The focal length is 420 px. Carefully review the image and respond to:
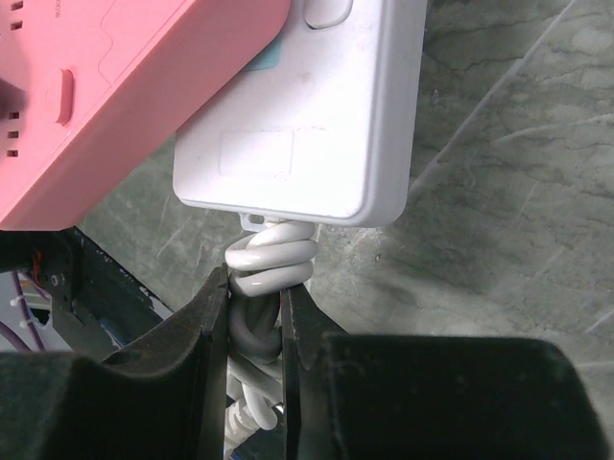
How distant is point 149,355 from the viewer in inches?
2.86

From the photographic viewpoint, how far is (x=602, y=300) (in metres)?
0.142

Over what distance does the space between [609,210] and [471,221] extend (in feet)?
0.136

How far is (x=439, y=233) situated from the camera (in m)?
0.169

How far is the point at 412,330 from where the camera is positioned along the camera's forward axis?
0.183m

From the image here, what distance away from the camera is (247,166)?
0.407 feet

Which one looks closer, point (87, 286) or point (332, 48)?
point (332, 48)

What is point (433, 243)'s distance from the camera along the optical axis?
17.1 cm

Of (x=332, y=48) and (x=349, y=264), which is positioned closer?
(x=332, y=48)

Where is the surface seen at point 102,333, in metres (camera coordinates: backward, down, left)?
(-0.349, 0.089, 0.178)

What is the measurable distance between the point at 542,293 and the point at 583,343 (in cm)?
2.0

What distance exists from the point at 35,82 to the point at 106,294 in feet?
0.847

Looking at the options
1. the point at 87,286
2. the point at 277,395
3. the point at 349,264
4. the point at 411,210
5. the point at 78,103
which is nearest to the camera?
the point at 78,103

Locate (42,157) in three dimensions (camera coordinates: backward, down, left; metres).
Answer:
(-0.115, -0.021, 0.077)

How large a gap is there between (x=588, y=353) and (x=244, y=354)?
0.116 m

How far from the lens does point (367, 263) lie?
0.624 feet

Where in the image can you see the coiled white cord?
[271, 260]

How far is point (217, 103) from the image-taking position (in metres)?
0.128
